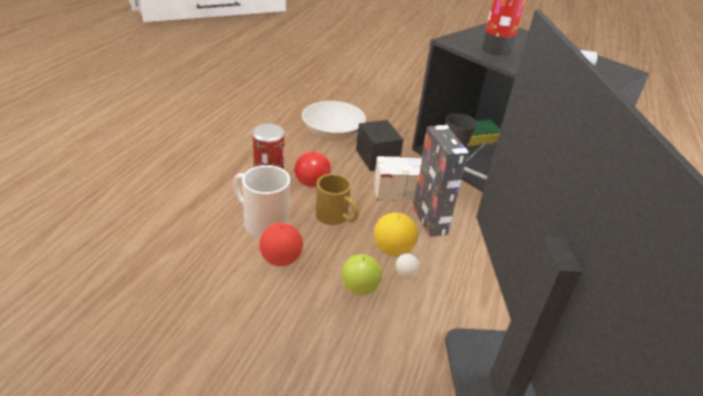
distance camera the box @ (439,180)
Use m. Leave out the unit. 0.97
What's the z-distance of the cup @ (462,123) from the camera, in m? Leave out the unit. 1.28
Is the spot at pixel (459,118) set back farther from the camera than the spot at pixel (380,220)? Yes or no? Yes
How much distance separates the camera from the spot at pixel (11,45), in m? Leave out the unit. 1.59
